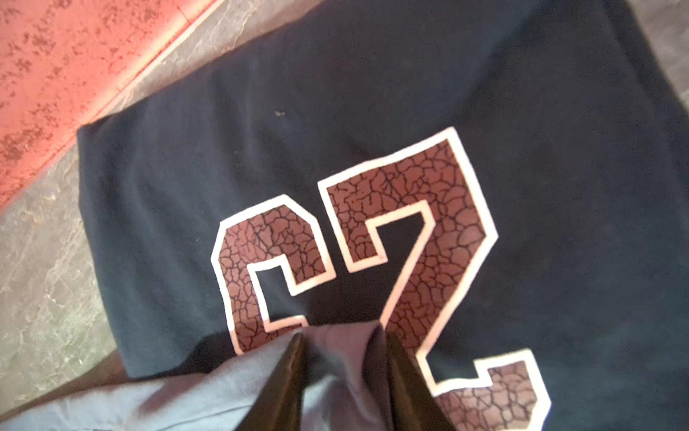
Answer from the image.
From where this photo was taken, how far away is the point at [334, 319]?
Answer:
4.0 inches.
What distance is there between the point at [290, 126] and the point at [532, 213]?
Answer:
3.7 inches.
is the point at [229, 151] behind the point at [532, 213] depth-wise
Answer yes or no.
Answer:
Yes.
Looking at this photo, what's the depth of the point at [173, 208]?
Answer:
4.7 inches.
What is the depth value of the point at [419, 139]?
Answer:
3.6 inches.
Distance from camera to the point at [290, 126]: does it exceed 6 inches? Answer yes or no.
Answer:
No.
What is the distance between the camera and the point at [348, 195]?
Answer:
3.8 inches.
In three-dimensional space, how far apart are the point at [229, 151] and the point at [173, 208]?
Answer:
1.6 inches.
